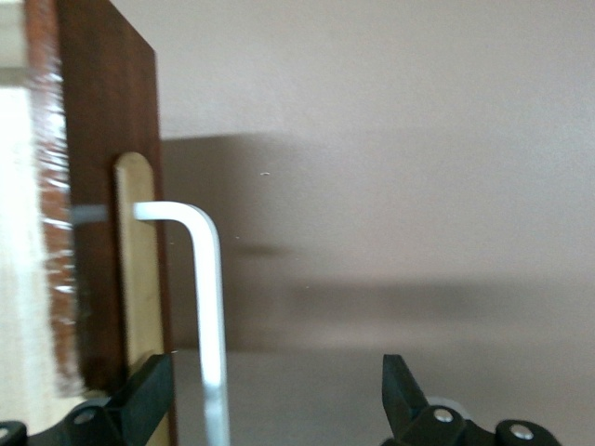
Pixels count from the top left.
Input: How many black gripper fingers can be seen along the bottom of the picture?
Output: Two gripper fingers
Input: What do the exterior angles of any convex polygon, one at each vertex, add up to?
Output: 360 degrees
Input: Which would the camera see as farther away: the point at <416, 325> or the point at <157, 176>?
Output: the point at <416, 325>
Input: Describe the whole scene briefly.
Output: A dark brown wooden panel stands on the left, with a light wooden strip and a curved silvery-white handle attached to it. Behind it is a plain greyish surface with soft shadows. The black fingers of a gripper reach in from the bottom corners.
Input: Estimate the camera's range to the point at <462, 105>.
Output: around 0.273 m
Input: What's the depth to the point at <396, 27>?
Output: around 0.273 m
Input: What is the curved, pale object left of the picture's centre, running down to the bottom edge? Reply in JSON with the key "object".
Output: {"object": "handle"}
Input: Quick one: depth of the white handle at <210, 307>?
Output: around 0.156 m
